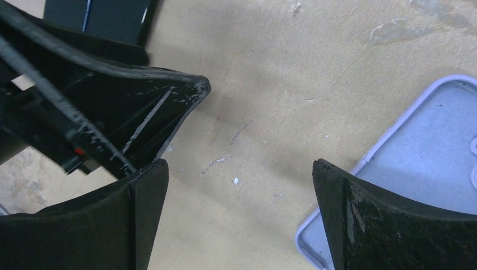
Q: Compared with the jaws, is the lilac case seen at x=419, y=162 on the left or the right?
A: Right
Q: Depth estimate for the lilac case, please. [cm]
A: Approximately 15 centimeters
